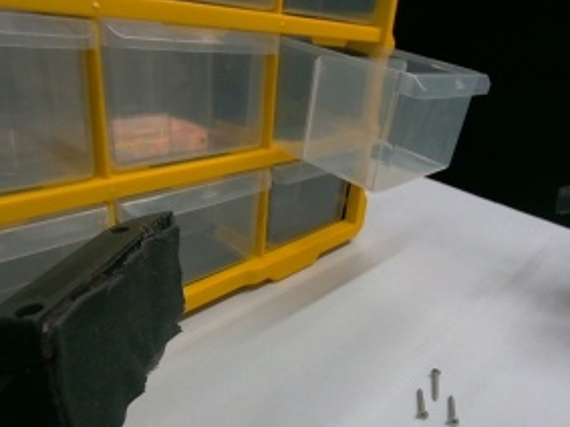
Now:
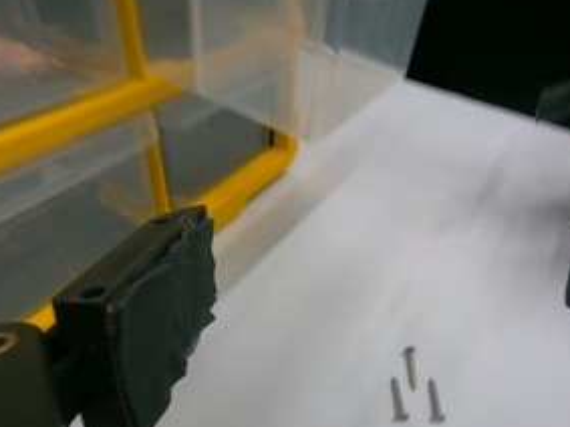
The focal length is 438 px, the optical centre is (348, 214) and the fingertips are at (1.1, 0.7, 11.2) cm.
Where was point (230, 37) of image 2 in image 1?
[328, 132]
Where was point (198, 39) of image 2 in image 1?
[310, 123]
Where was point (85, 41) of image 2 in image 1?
[238, 125]
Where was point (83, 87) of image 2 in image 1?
[229, 148]
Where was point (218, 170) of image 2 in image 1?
[302, 230]
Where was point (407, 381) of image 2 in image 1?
[431, 393]
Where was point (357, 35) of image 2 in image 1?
[410, 126]
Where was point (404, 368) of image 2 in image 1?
[429, 384]
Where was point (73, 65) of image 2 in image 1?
[230, 135]
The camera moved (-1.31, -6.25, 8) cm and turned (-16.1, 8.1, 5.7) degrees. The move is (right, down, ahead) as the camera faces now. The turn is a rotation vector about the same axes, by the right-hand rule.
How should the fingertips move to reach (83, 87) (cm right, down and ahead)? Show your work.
Same point in image 1: (229, 148)
Lens distortion: small
With the camera's turn undone = (229, 148) rotated by (16.1, -8.1, -5.7) degrees = (132, 23)
Shift in y = 23 − 87 = -64 px
Pixels from centre = 23 − 214 = -191 px
Depth = (focal length × move down − pixels from centre × move ahead) ÷ shift = (438 × (-6.25) − (-191) × 8) ÷ (-64) = (-2737.5 − (-1528)) ÷ (-64) = -1209.5 ÷ (-64) = 18.9 cm
Right of the camera ≈ -11.6 cm
Down from the camera ≈ -5.6 cm
From the fingertips = (right, down, depth) − fingertips = (-11.6, -5.6, 18.9) − (1.1, 0.7, 11.2) = (-12.7, -6.3, 7.7) cm
Between the fingers? no
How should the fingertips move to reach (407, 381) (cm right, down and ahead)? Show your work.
Same point in image 1: (431, 393)
Lens distortion: small
With the camera's turn undone = (431, 393) rotated by (16.1, -8.1, -5.7) degrees = (374, 254)
Shift in y = 254 − 381 = -127 px
Pixels from centre = 254 − 214 = 40 px
Depth = (focal length × move down − pixels from centre × move ahead) ÷ shift = (438 × (-6.25) − 40 × 8) ÷ (-127) = (-2737.5 − 320) ÷ (-127) = -3057.5 ÷ (-127) = 24.1 cm
Right of the camera = (x − centre x) × depth ÷ focal length = (407 − 348) × 24.1 ÷ 438 = 3.2 cm
Down from the camera = (y − centre y) × depth ÷ focal length = (381 − 214) × 24.1 ÷ 438 = 9.2 cm
From the fingertips = (right, down, depth) − fingertips = (3.2, 9.2, 24.1) − (1.1, 0.7, 11.2) = (2.1, 8.5, 12.9) cm
Between the fingers? no
